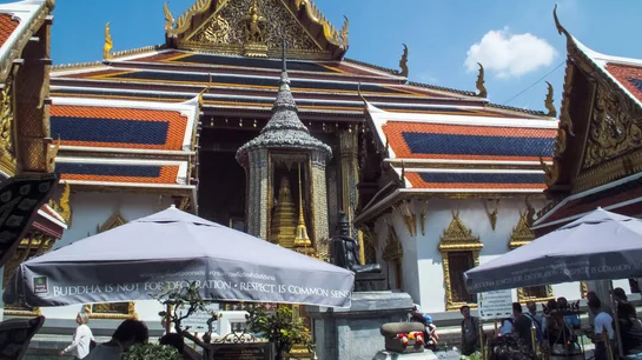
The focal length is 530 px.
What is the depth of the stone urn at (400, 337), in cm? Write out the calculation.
Endpoints: (380, 333), (425, 333)
Physical span: about 36.7 cm
Apparent span = 425 - 380 = 45 px
Depth = focal length * physical span / apparent span = 530 * 36.7 / 45 = 432.2 cm
